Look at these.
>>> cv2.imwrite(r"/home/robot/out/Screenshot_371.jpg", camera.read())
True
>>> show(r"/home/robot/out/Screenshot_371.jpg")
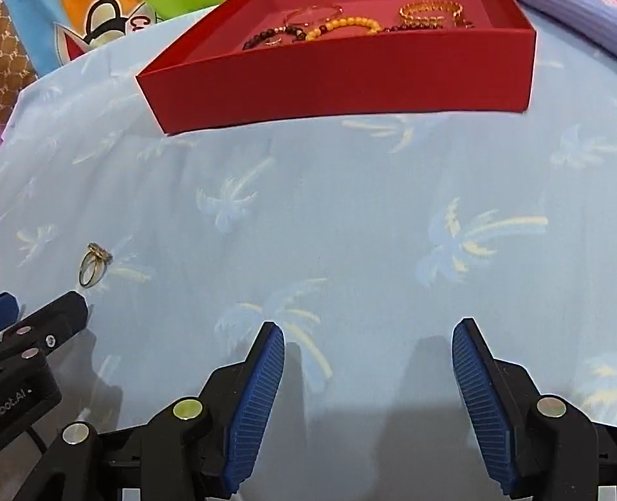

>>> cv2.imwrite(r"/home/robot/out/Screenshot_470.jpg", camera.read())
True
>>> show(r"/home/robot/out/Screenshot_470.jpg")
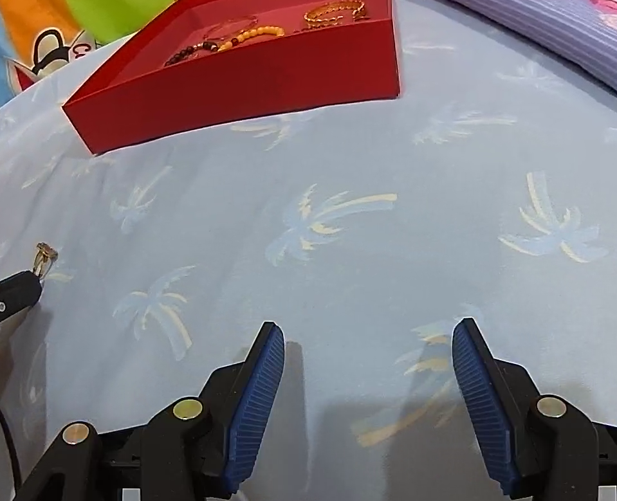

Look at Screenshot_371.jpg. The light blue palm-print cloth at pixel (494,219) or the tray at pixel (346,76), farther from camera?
tray
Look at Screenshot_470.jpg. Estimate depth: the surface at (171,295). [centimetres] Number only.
16.8
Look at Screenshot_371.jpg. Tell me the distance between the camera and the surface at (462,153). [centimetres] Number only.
17.9
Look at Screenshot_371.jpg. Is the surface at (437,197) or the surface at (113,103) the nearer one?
surface at (437,197)
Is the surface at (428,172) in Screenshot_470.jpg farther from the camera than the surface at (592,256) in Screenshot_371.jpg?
Yep
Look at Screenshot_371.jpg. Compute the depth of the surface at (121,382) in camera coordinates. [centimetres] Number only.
14.7
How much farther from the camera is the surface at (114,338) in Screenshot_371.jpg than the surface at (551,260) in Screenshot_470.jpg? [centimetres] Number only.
3.5
